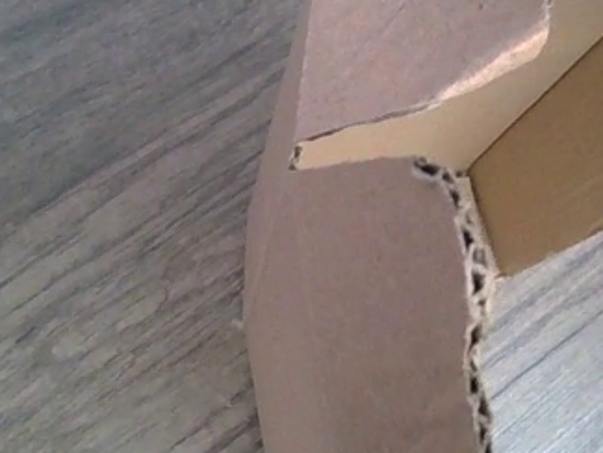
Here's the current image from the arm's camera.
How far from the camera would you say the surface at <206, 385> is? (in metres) 0.273
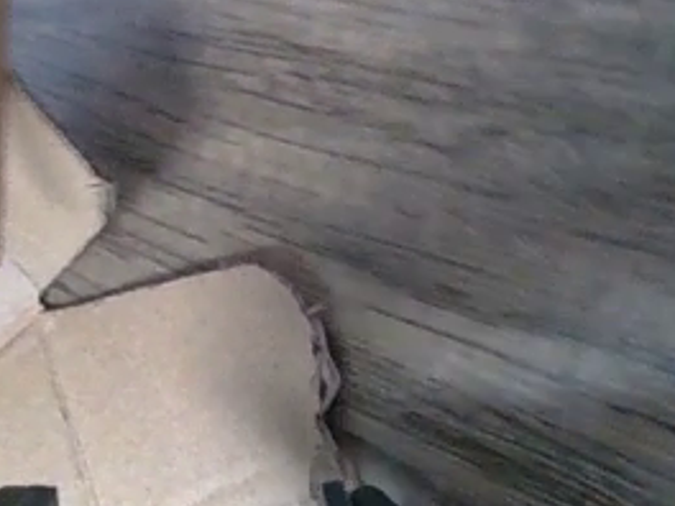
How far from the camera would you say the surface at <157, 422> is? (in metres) 0.123
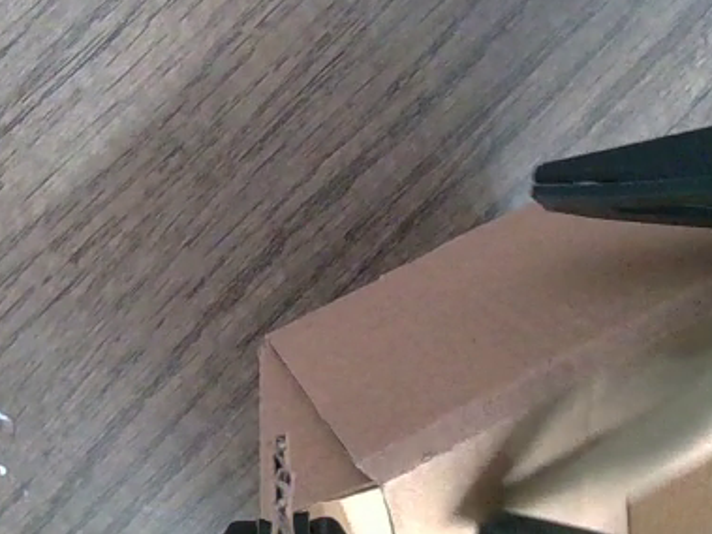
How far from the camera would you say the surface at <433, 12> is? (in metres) 0.190
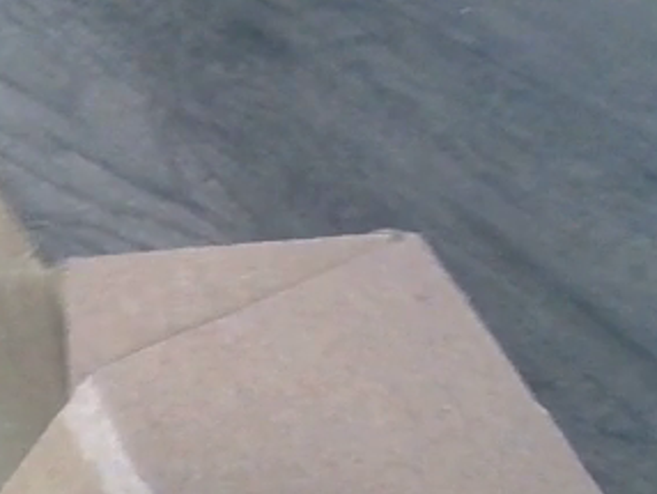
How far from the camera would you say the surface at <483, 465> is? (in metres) 0.106
